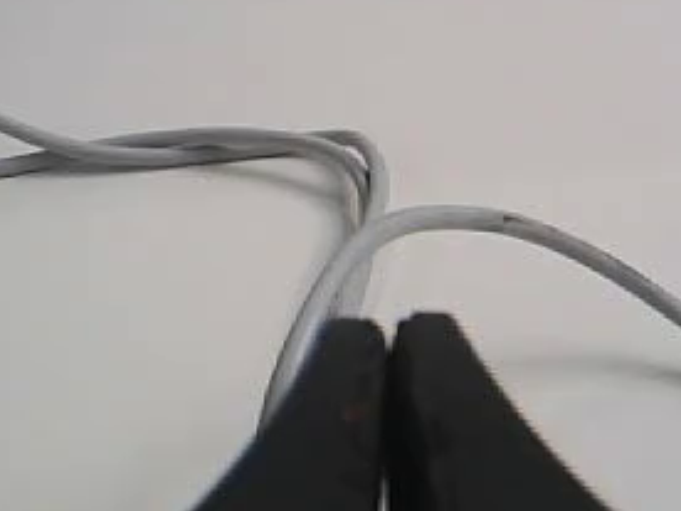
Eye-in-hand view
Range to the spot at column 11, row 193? Roughly 0.487 meters.
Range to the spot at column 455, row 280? Roughly 0.427 meters.
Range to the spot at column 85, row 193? Roughly 0.484 meters.
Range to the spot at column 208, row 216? Roughly 0.468 meters.
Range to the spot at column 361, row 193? Roughly 0.472 meters.
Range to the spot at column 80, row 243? Roughly 0.458 meters.
